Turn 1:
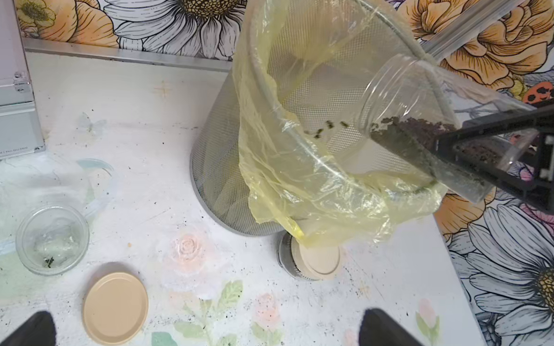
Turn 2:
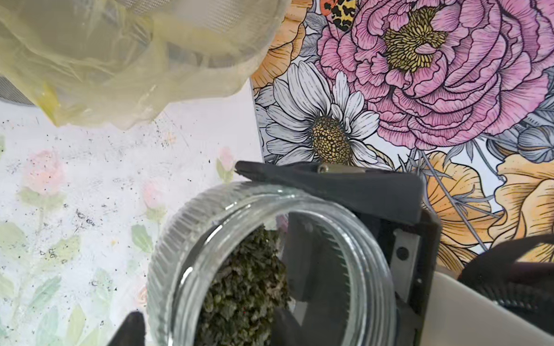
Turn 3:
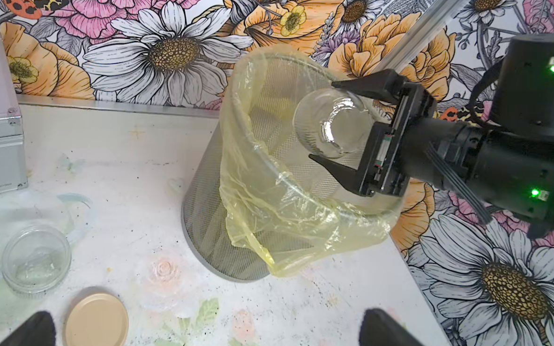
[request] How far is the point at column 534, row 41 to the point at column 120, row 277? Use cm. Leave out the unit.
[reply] 50.7
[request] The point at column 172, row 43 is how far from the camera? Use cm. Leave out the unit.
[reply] 57.8
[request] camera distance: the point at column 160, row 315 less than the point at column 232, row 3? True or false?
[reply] true
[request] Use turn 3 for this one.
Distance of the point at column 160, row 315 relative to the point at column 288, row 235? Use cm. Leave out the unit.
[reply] 25.3
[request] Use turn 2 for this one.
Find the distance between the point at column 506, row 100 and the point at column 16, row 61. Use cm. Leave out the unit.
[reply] 64.3
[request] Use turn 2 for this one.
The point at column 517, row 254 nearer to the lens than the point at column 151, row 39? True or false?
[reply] false
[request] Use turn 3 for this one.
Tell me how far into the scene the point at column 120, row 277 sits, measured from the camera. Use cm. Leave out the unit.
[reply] 44.4
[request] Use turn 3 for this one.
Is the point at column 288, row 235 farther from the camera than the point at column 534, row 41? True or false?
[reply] true
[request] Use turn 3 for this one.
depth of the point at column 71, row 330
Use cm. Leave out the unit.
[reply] 37.1
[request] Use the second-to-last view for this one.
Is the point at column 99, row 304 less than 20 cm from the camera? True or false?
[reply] false
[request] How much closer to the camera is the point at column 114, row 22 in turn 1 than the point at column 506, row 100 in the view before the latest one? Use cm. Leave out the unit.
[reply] 8.1
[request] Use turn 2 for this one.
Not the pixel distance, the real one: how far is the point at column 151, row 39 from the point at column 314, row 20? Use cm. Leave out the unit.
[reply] 60.5
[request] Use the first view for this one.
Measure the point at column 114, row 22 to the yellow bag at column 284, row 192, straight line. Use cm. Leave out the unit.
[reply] 42.2
